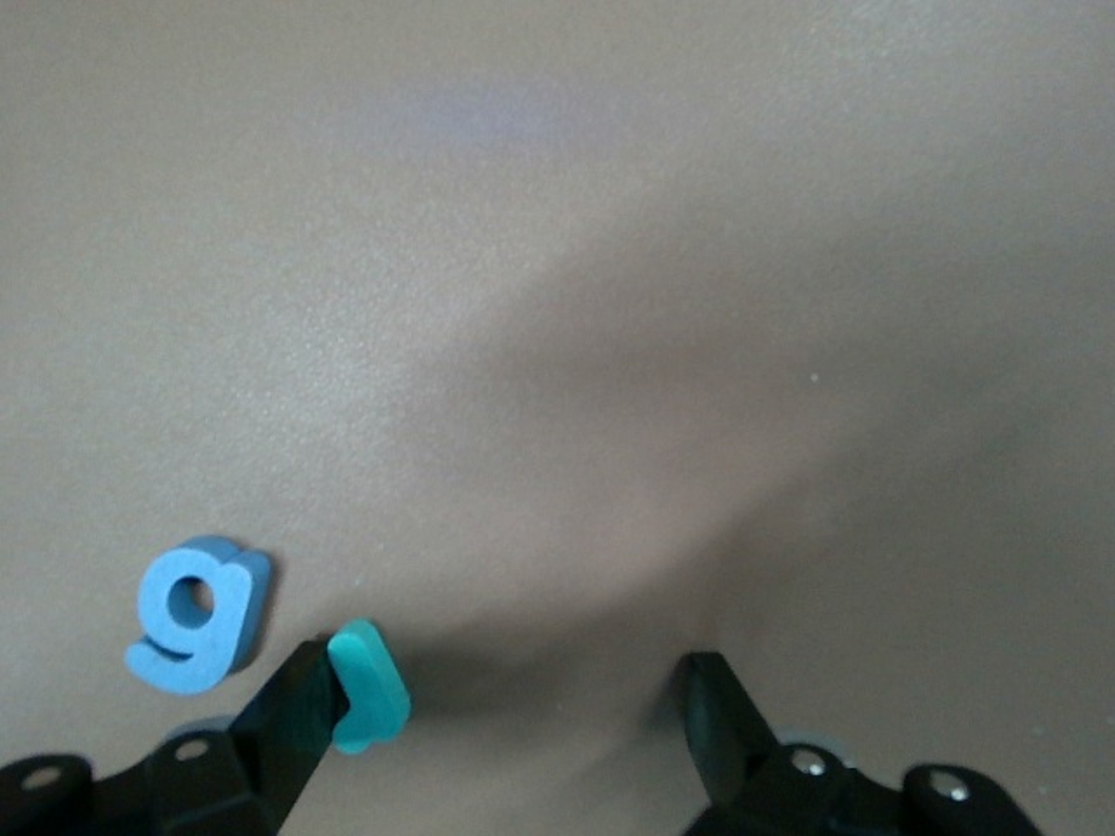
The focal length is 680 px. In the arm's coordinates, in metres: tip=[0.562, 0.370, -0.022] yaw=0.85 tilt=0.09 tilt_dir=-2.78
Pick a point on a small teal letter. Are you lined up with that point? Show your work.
Small teal letter: at (370, 685)
Spot straight below the gripper: (517, 666)
Error right in the image: about -0.029 m
Error up in the image: about 0.005 m (as if seen from straight overhead; perspective puts the point's pixel below the landing spot)
Image right, in the arm's axes = (cos(yaw), sin(yaw)) = (cos(0.85), sin(0.85)) = (0.660, 0.751)
Image up, in the arm's axes = (-sin(yaw), cos(yaw)) = (-0.751, 0.660)
Move = error right * image right + error up * image up = -0.029 * (0.660, 0.751) + 0.005 * (-0.751, 0.660) = (-0.023, -0.018) m
New position = tip + move = (0.562, 0.370) + (-0.023, -0.018) = (0.539, 0.352) m
Distance to move = sqrt((-0.023)^2 + (-0.018)^2) = 0.029 m
Lined up (within 0.02 m)? 0.029 >= 0.02, so no
